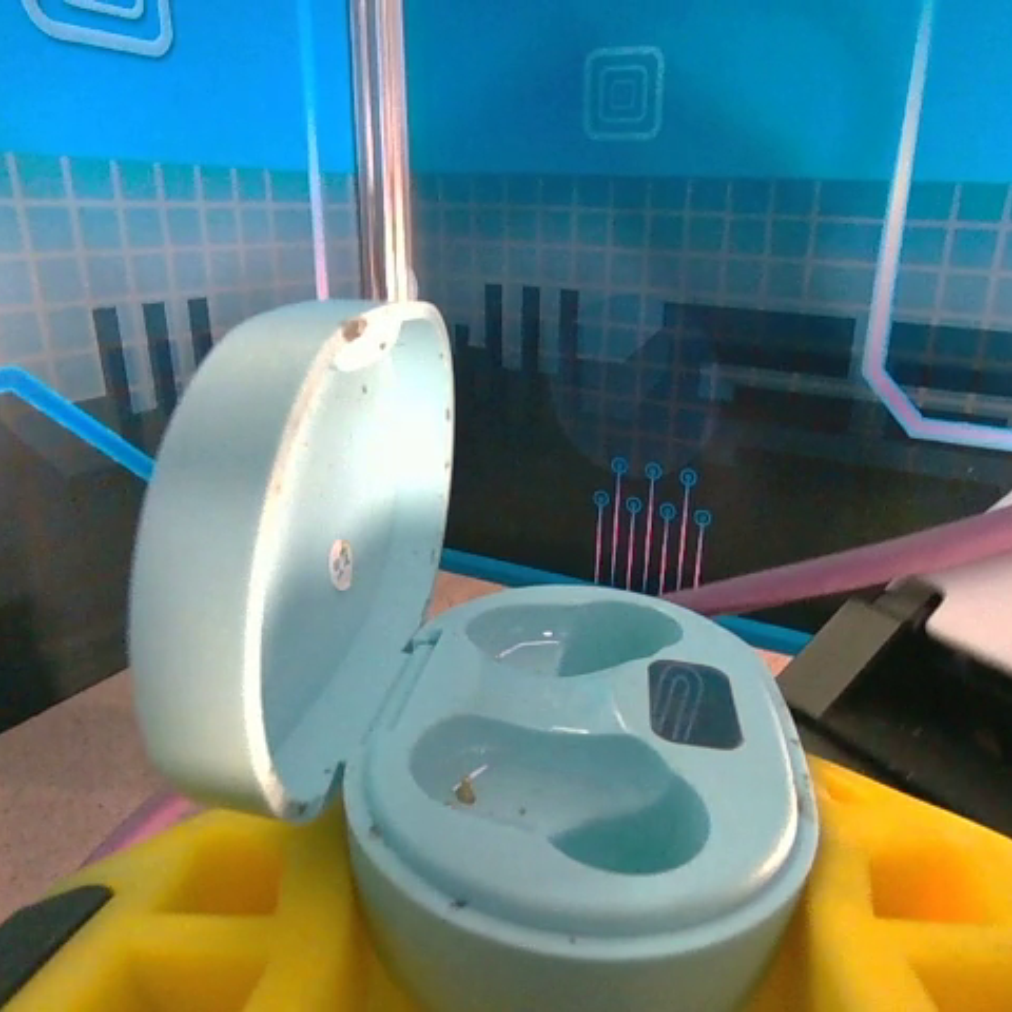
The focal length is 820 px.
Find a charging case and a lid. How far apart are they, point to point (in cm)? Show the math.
Charging case: pixel (566, 770), depth ≈ 7.3 cm
Lid: pixel (239, 631), depth ≈ 5.4 cm
Difference in the image plane ≈ 2.6 cm
Depth difference = 7.3 − 5.4 = 1.9 cm
Distance = √(difference in the image plane² + depth difference²) = √(2.6² + 1.9²) = 3.2 cm
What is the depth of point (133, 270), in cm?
64.2
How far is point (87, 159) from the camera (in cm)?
59.4
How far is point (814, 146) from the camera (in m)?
0.675
